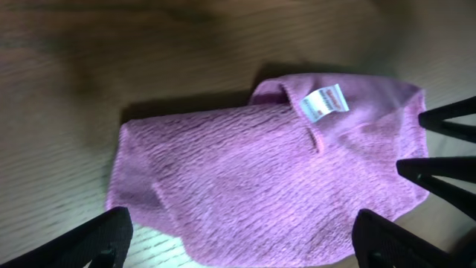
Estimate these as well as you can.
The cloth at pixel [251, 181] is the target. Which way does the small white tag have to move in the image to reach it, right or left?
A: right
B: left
B
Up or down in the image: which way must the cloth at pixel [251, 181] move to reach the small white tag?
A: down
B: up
B
